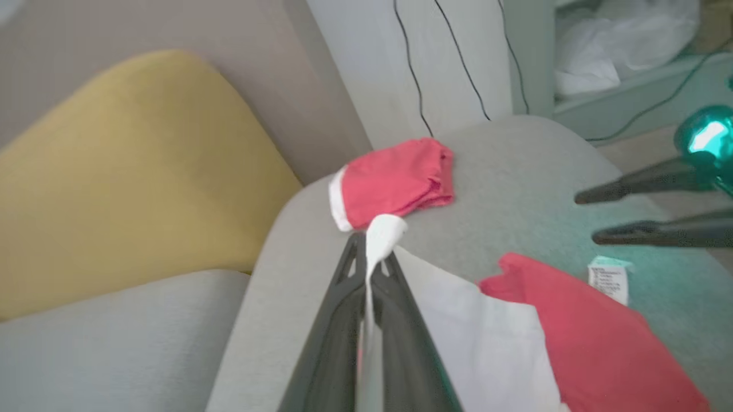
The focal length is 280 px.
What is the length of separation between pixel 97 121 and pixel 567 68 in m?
1.033

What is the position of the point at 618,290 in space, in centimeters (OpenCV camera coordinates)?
(18.5, 5.3, 19.7)

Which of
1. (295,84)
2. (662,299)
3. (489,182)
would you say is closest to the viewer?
(662,299)

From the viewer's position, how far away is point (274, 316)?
337 mm

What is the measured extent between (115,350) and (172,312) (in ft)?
0.336

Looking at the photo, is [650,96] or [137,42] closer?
[137,42]

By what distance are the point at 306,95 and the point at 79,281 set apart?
0.733m

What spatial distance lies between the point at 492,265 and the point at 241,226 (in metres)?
0.488

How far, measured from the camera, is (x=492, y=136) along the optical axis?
0.435 m

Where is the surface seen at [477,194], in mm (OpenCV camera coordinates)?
(139, -29, 347)

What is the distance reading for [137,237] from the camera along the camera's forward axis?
552 mm

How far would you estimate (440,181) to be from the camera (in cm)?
34.3

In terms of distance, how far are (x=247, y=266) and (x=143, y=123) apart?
0.329 m

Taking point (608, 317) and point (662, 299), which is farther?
point (662, 299)

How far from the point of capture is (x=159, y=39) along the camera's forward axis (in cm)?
59.5

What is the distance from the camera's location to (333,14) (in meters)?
0.691

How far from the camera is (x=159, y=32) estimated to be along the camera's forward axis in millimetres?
587

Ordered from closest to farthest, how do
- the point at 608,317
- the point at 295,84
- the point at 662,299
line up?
the point at 608,317 → the point at 662,299 → the point at 295,84

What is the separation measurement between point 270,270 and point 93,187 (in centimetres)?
37.9

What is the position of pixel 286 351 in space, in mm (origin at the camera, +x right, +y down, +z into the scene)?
(-84, 140, 289)

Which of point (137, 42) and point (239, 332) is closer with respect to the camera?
point (239, 332)

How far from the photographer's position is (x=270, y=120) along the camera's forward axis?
711 millimetres

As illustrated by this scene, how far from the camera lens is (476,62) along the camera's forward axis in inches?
29.40
